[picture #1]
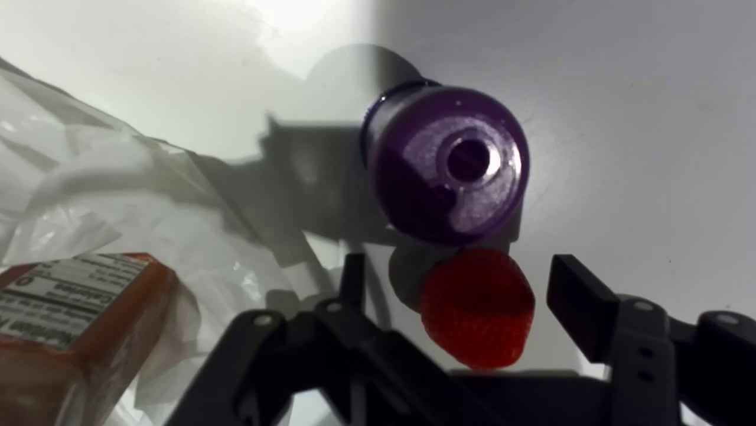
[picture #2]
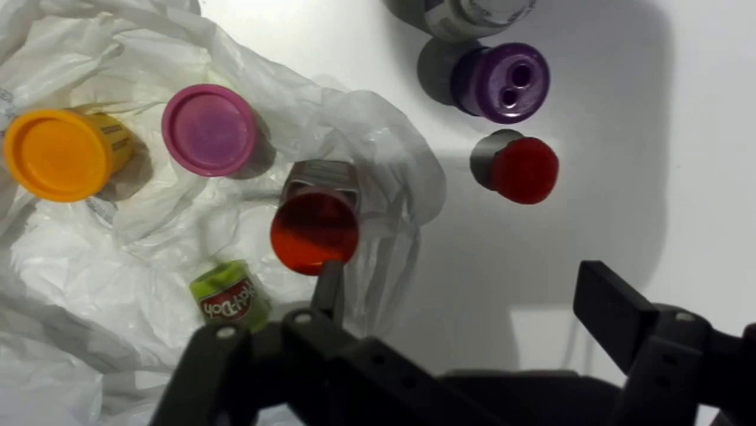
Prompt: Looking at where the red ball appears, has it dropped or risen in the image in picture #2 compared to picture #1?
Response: risen

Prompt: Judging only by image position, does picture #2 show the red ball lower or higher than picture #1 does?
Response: higher

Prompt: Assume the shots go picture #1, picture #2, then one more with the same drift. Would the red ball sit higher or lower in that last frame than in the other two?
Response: higher

